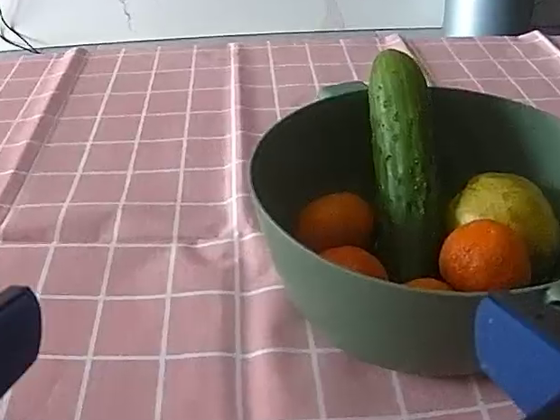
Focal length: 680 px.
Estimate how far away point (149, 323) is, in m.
0.353
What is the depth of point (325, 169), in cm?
40.9
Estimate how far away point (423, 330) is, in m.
0.271
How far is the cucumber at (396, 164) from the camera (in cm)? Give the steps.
Real size ≈ 3.4 cm
Endpoints: (374, 167), (435, 161)
Size in pixels = √((435 − 374)² + (167 − 161)²) = 61 px
Depth = focal length × real size ÷ size in pixels = 680 × 3.4 ÷ 61 = 37.9 cm
